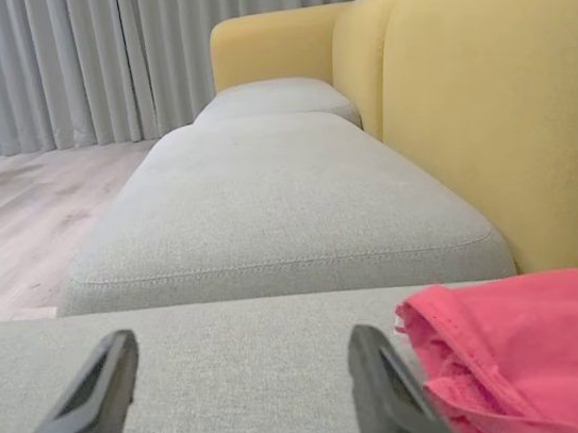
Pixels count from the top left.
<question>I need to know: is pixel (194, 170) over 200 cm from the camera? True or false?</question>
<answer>False.</answer>
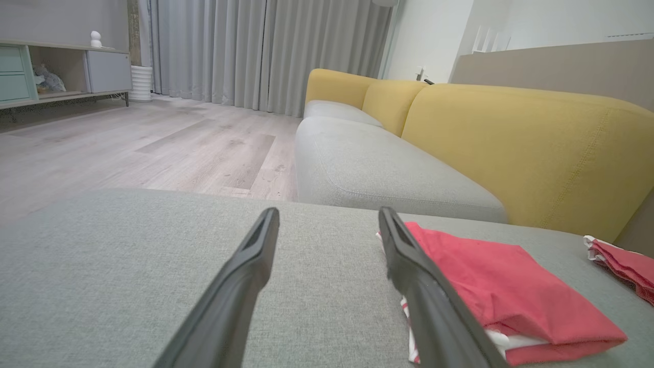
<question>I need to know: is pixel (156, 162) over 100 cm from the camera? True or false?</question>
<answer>True.</answer>
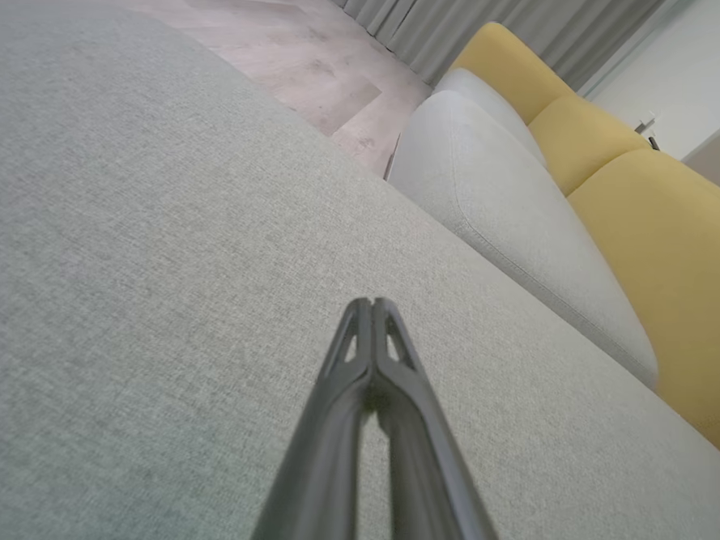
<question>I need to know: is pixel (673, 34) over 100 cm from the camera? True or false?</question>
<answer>True.</answer>
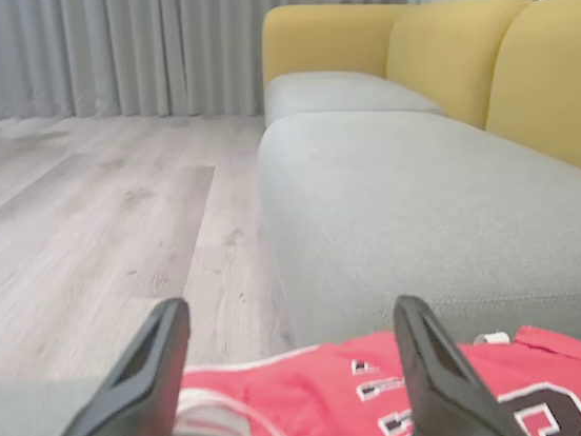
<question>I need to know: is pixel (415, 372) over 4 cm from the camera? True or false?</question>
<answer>True.</answer>
